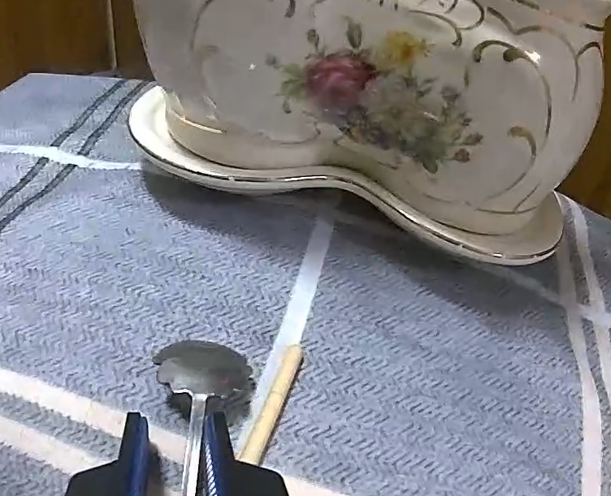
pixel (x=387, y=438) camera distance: 5 inches
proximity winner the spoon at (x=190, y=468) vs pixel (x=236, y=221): The spoon at (x=190, y=468)
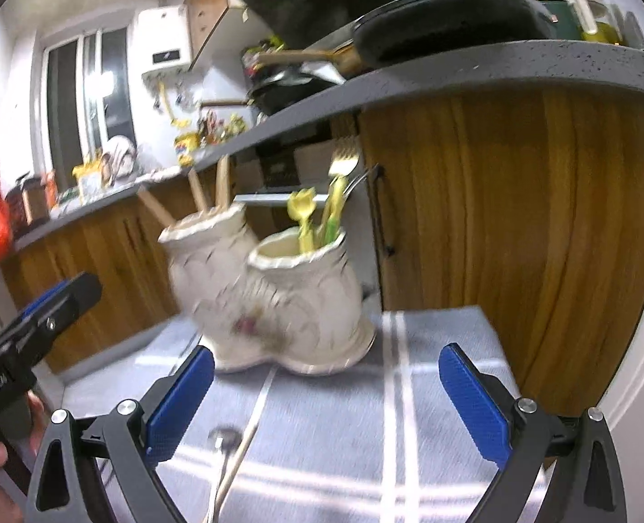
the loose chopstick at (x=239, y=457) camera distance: 7 inches
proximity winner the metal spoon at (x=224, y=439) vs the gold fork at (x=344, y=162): The metal spoon
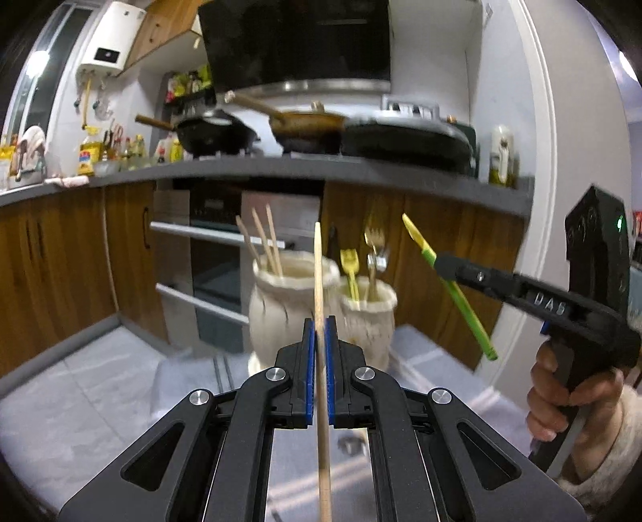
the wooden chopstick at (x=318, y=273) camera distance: 6 inches
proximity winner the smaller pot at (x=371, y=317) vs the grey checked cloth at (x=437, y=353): The smaller pot
